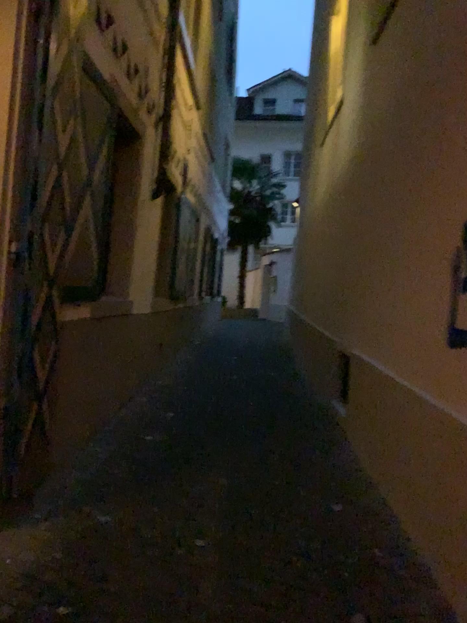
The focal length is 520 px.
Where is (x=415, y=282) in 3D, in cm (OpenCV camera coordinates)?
(108, -13, 304)

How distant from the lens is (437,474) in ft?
7.84

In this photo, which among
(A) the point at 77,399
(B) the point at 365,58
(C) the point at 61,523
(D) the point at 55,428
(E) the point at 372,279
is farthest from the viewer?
(B) the point at 365,58

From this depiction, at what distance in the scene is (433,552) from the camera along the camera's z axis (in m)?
2.41

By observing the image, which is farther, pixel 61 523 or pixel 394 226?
pixel 394 226

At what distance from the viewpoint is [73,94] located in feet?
8.85

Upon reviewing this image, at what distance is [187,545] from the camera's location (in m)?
2.59

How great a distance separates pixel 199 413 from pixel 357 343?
5.41ft

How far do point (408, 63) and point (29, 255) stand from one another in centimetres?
275

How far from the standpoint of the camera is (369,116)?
456cm

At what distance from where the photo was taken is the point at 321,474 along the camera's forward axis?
355cm

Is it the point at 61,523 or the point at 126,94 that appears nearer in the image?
the point at 61,523

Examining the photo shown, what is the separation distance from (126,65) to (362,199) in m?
2.28

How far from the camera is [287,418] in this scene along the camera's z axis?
4.94 m

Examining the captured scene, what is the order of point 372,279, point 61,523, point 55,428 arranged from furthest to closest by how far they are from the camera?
point 372,279 → point 55,428 → point 61,523

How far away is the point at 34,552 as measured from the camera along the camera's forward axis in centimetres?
240

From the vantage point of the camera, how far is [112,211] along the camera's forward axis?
4.51 metres

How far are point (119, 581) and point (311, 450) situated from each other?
212 centimetres

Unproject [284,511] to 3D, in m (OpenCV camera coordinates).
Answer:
(0.30, 1.20, 3.00)

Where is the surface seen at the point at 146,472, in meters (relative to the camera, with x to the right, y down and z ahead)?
(-0.59, 1.13, 3.49)

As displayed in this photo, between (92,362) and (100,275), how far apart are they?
2.15ft

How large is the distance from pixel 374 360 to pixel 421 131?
160cm

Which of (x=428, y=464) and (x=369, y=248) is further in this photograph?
(x=369, y=248)
